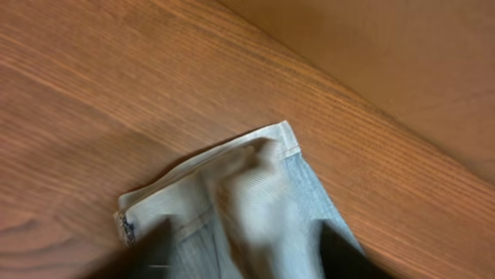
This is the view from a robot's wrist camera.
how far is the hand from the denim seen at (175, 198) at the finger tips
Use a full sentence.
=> The distance from the fingertips to the denim seen at (175, 198) is 0.12 meters.
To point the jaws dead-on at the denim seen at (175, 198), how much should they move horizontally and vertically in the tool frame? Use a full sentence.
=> To center the denim seen at (175, 198) on the tool axis, the gripper moves 0.06 meters to the left and 0.06 meters down.
